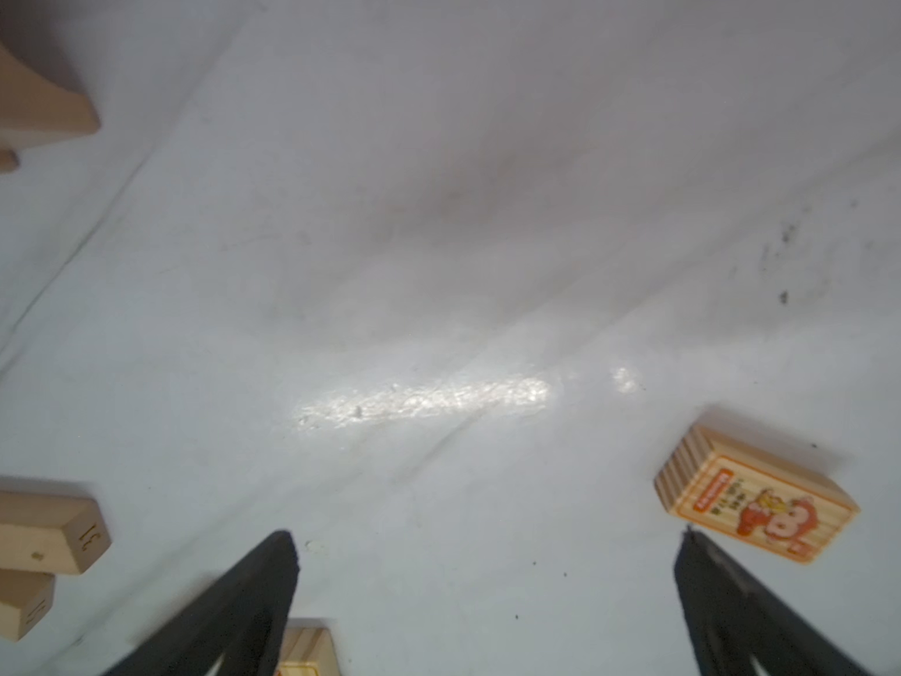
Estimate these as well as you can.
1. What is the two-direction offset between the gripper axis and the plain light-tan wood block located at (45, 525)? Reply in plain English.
The in-plane displacement from the gripper axis to the plain light-tan wood block located at (45, 525) amounts to 6.7 in to the left and 1.8 in down.
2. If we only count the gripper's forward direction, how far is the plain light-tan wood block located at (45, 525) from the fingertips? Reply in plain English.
The axial distance from the jaws to the plain light-tan wood block located at (45, 525) is 1.8 in.
